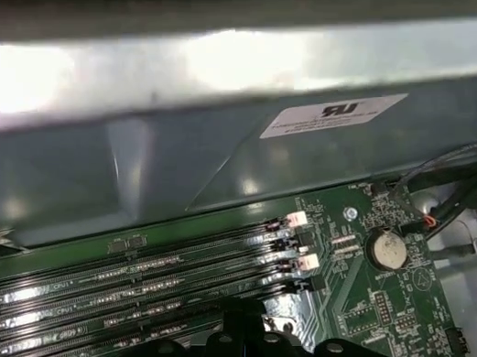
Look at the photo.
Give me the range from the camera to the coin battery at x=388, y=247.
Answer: About 19.5 cm.
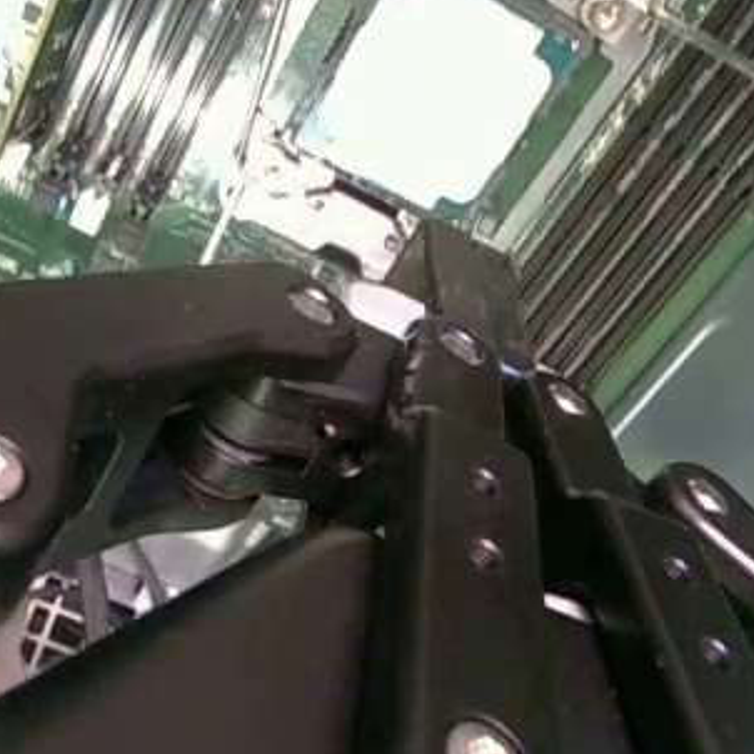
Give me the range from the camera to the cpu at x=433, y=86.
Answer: About 22.5 cm.
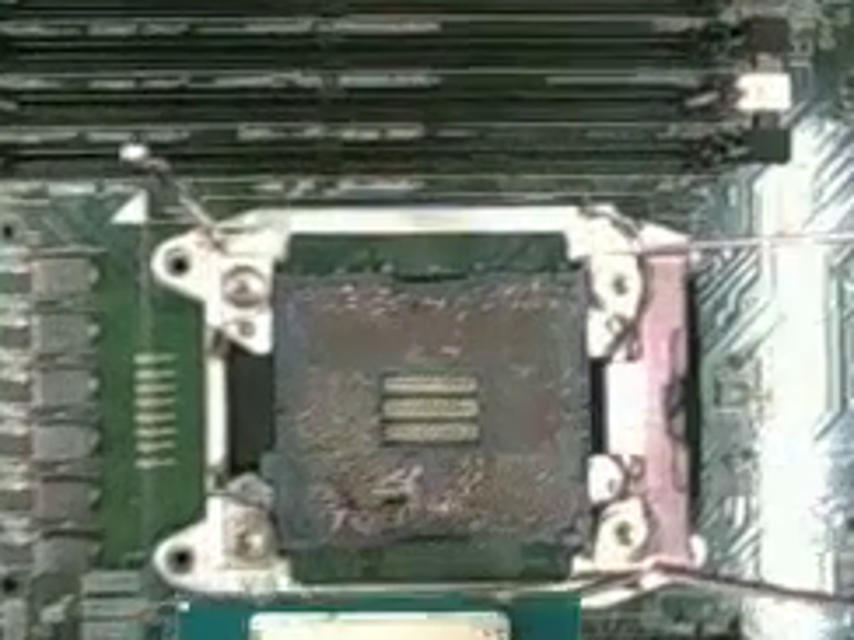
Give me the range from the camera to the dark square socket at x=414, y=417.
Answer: About 26.0 cm.
